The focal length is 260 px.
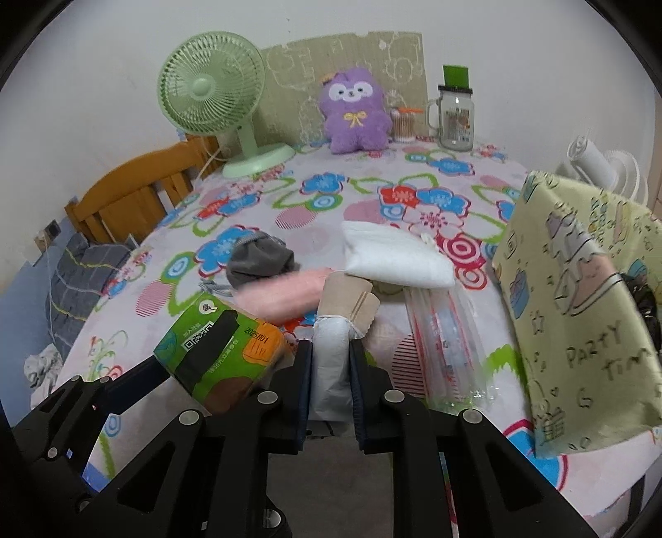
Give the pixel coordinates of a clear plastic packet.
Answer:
[447, 331]

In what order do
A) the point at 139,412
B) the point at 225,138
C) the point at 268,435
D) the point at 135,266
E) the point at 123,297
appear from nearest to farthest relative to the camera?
the point at 268,435 < the point at 139,412 < the point at 123,297 < the point at 135,266 < the point at 225,138

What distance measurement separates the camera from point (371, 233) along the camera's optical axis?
0.168 meters

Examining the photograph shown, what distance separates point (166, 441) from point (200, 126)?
500mm

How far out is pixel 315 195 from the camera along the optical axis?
13.52 inches

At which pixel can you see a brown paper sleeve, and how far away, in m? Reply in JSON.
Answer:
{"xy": [341, 295], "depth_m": 0.133}

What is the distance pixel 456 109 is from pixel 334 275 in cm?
46.6

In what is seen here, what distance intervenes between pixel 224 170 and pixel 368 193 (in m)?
0.366

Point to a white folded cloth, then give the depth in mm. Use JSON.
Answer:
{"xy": [394, 256], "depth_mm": 148}

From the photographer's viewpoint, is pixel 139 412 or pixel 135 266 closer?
pixel 139 412

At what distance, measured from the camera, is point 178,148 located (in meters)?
0.556

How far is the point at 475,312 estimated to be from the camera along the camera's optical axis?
16.9 cm

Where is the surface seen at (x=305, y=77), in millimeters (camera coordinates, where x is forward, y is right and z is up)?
(458, -56, 489)

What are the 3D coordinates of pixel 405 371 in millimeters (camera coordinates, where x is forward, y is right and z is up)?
(150, 48, -55)

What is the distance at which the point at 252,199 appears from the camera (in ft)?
1.229

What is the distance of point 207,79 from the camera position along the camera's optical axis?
0.942 feet

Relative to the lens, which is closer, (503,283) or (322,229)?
(503,283)

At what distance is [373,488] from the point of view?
0.102 metres

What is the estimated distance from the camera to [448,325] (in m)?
0.148

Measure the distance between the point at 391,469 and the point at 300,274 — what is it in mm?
150
